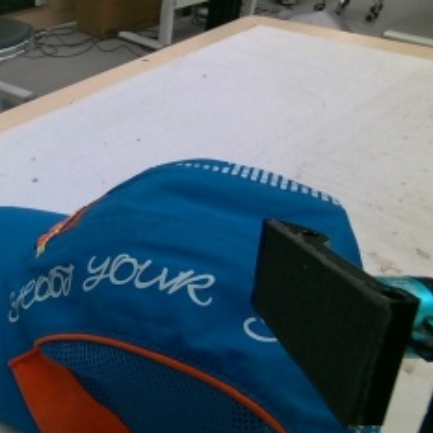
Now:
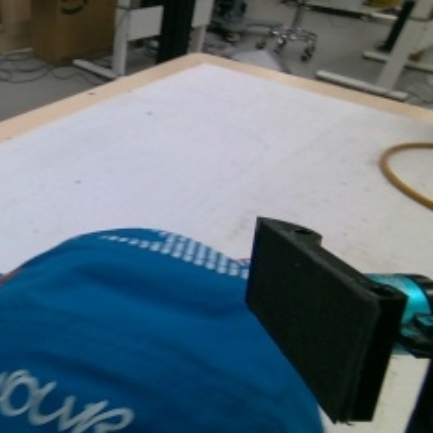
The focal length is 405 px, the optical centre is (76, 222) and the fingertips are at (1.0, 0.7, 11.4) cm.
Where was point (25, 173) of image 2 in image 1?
[88, 133]
